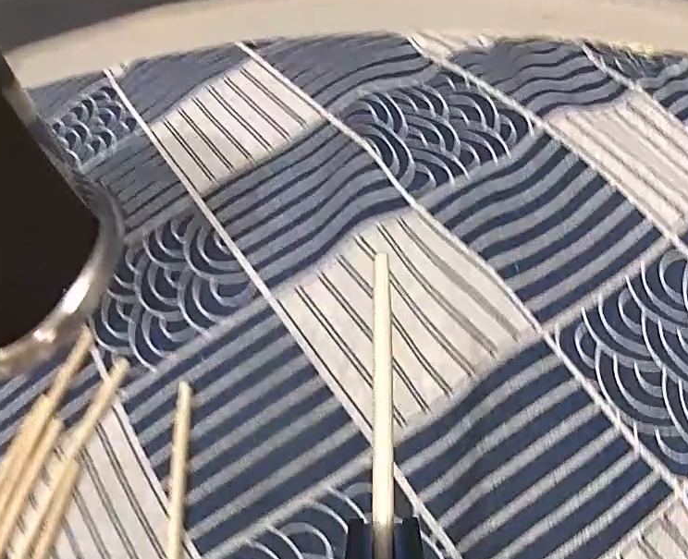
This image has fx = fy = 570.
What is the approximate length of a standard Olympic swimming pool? 50 metres
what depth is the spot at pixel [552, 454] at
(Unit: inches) 6.8
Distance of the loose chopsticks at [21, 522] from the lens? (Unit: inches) 7.5
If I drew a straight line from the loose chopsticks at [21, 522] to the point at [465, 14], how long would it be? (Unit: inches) 14.3
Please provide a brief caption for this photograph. Gripper holding a thin stick above patterned fabric
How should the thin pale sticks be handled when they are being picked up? They should be grasped gently and kept straight so that they do not snap.
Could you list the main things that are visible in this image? Pale sticks, patterned cloth, dark shiny-rimmed object, gripper tip
